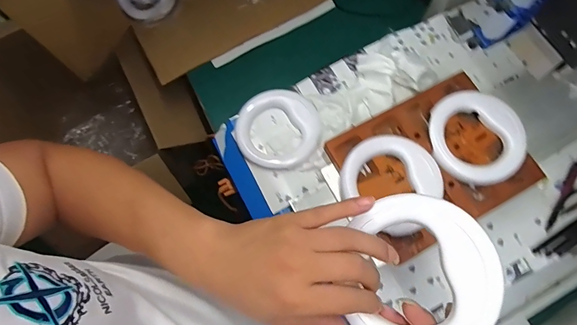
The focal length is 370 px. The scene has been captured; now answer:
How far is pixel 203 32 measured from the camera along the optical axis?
2.772 ft

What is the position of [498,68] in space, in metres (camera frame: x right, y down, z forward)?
(0.348, -0.155, 0.612)

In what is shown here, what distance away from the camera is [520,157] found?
1.635ft

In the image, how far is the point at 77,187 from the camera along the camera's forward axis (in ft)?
1.158

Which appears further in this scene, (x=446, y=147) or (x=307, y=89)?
(x=307, y=89)

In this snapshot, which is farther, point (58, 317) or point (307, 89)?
point (307, 89)

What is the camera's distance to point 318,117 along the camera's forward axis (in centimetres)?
58.5

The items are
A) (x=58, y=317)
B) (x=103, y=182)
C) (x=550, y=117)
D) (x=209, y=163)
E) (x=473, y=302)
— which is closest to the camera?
(x=58, y=317)

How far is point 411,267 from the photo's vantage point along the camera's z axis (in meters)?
0.524

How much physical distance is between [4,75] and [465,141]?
112.9 cm

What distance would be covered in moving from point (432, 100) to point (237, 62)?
0.457 metres

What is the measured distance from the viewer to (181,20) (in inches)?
32.53

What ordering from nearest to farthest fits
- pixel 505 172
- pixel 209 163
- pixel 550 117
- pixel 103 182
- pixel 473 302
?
pixel 473 302 → pixel 103 182 → pixel 505 172 → pixel 550 117 → pixel 209 163

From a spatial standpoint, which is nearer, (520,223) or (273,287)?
(273,287)

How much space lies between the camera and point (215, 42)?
2.821ft

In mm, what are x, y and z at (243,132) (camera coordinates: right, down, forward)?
(-72, -48, 589)

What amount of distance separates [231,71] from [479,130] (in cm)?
53.4

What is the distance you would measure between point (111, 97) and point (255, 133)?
2.625ft

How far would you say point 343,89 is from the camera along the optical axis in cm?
61.9

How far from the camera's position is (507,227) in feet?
1.777

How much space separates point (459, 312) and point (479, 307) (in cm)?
1.5

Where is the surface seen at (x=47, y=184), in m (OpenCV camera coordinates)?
(-0.235, 0.021, 0.361)

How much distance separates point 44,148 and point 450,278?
400 millimetres
